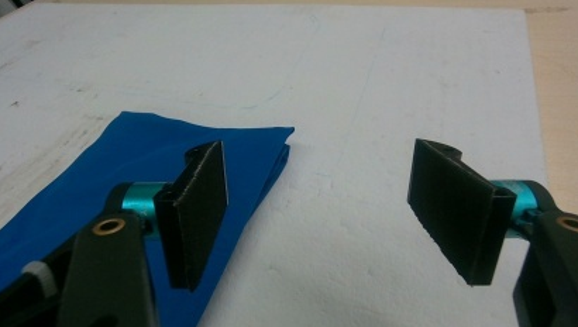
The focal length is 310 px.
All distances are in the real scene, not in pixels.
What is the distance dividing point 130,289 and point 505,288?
165 millimetres

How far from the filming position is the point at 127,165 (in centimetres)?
23.0

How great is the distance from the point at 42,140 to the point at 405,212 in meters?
0.320

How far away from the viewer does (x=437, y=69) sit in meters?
0.260

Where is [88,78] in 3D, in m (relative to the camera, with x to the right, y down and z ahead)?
(-0.231, -0.098, 0.349)

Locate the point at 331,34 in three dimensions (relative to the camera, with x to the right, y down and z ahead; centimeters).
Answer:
(4.6, -13.7, 32.5)

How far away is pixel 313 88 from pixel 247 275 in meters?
0.168

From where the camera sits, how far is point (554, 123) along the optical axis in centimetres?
20.5

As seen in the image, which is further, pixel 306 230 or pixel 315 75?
pixel 315 75

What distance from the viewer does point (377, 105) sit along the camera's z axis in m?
0.243

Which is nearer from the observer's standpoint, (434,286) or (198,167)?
(198,167)

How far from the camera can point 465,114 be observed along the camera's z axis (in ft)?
0.727

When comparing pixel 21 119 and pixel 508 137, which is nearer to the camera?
pixel 508 137

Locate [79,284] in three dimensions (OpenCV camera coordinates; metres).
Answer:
(-0.035, 0.020, 0.051)

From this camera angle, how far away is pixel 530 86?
23.0 centimetres

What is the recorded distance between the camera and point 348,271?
0.533 feet

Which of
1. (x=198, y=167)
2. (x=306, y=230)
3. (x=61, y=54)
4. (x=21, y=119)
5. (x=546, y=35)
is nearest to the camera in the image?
(x=198, y=167)

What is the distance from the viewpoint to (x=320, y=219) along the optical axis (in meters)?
0.185

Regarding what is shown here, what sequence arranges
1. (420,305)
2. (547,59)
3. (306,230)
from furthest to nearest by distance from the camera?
(547,59) → (306,230) → (420,305)

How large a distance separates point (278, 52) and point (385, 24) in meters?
0.117

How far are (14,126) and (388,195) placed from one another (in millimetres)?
364

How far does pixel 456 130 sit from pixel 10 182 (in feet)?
1.155

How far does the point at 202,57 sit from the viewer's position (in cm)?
33.8
